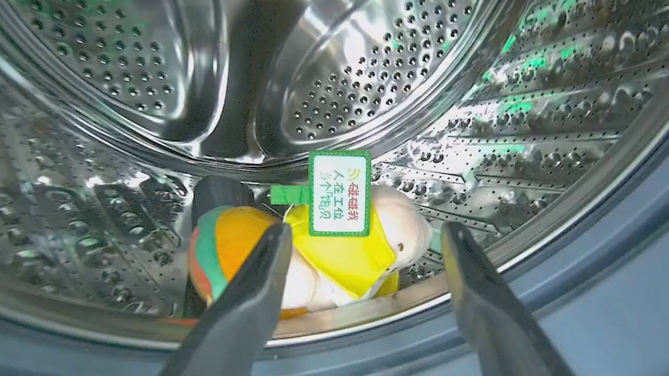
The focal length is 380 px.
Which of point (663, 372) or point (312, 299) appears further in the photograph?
point (312, 299)

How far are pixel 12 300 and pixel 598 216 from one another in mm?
247

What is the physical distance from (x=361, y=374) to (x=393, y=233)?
0.081m

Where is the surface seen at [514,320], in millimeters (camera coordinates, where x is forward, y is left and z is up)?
(68, -35, -26)

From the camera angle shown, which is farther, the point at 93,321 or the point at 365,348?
the point at 365,348

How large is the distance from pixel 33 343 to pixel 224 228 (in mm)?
106

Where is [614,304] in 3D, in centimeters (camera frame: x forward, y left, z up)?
(15.3, -12.7, -5.3)

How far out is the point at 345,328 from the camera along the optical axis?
20.8 cm

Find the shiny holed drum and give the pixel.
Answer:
(80, 200)

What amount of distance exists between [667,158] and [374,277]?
157mm

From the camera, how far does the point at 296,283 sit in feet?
0.706

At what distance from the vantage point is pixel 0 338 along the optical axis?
0.125 meters

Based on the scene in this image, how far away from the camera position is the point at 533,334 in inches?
2.53

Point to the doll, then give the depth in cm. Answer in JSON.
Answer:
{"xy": [339, 260], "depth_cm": 21.7}

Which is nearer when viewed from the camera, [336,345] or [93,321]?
[93,321]

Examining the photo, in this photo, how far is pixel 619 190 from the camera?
166mm

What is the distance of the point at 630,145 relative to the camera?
16.4 cm

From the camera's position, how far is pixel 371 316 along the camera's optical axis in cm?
21.3

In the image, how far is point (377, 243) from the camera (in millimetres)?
218
